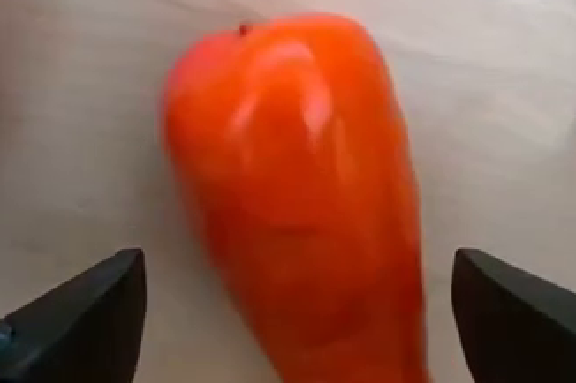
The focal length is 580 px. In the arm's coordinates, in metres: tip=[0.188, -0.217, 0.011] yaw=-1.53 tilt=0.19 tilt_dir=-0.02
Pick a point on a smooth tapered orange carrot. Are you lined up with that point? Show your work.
Smooth tapered orange carrot: at (295, 221)
Spot straight below the gripper: (306, 277)
Error right in the picture: about -0.003 m
Error up in the picture: about 0.012 m
Picture right, in the arm's axes = (cos(yaw), sin(yaw)) = (cos(-1.53), sin(-1.53)) = (0.041, -0.999)
Picture up, in the arm's axes = (-sin(yaw), cos(yaw)) = (0.999, 0.041)
Move = error right * picture right + error up * picture up = -0.003 * (0.041, -0.999) + 0.012 * (0.999, 0.041) = (0.012, 0.003) m
Target = tip + move = (0.188, -0.217) + (0.012, 0.003) = (0.200, -0.214) m
Distance to move = sqrt(0.012^2 + 0.003^2) = 0.012 m
Lined up (within 0.02 m)? 0.012 < 0.02, so yes
